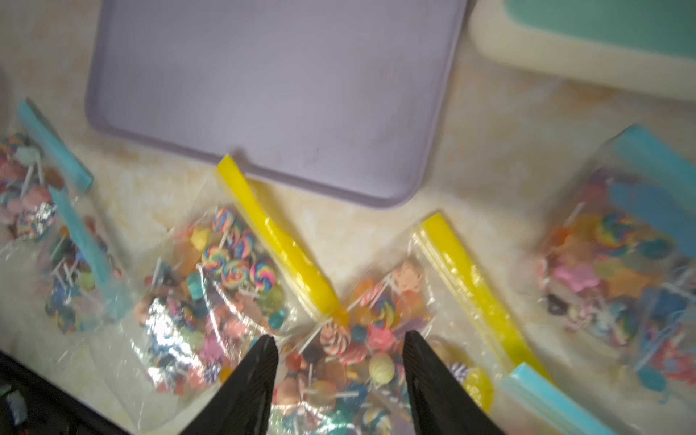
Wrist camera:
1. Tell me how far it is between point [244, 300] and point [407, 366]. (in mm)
199
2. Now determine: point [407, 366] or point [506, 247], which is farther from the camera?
point [506, 247]
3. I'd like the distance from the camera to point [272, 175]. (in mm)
240
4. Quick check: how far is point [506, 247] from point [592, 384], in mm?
111
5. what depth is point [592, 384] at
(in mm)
183
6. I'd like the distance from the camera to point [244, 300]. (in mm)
247
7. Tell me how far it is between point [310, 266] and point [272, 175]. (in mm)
91
